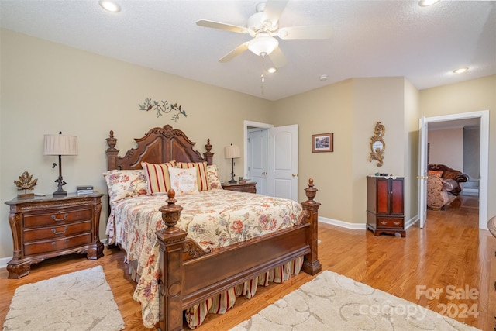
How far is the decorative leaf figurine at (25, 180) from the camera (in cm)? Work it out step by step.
Opposite edges: (17, 189), (33, 176)
Real span ≈ 23.6 cm
Apparent span = √((33 − 17)² + (189 − 176)²) = 21 px
Focal length ≈ 220 px
Depth = focal length × real span / apparent span = 220 × 23.6 / 21 = 247.2 cm
